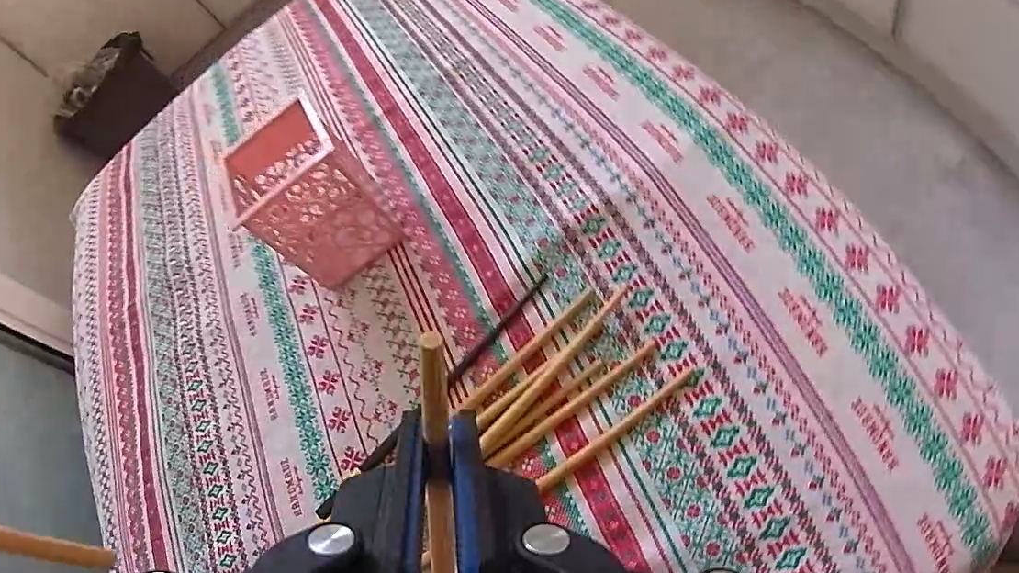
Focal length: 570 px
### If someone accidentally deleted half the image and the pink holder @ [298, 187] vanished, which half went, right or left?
left

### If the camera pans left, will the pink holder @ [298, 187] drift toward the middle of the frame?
yes

